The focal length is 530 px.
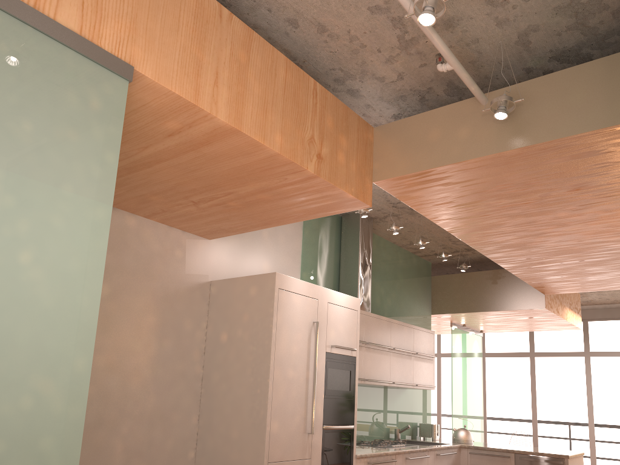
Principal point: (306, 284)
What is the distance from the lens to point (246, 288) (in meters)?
4.19

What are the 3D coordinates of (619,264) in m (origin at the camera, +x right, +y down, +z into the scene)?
(3.07, -0.20, 5.24)

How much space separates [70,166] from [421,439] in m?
6.15

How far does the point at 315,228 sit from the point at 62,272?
400 cm

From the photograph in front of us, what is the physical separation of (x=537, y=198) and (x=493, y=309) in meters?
3.74

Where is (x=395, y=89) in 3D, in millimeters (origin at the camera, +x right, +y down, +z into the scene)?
(592, -1296, 3549)

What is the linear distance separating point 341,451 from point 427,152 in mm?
2551

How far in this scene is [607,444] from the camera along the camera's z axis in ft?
32.4

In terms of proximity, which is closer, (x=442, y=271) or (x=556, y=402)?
(x=442, y=271)

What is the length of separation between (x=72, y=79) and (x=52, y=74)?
8 cm

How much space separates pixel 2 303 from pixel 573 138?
2785mm

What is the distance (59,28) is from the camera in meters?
1.89

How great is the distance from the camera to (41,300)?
176cm

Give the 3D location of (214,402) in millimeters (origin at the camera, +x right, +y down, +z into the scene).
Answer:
(-713, 923, 4160)

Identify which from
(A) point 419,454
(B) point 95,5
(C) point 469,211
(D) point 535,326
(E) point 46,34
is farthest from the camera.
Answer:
(D) point 535,326

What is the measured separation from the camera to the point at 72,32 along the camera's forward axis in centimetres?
192

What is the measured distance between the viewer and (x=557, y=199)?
3.70m

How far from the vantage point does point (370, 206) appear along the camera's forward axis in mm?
3519

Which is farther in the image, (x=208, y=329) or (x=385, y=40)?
(x=208, y=329)

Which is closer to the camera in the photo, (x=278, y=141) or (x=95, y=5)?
(x=95, y=5)

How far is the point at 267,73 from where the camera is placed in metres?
2.80

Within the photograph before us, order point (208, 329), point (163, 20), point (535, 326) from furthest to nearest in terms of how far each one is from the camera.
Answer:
point (535, 326) > point (208, 329) > point (163, 20)

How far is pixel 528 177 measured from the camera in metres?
3.36
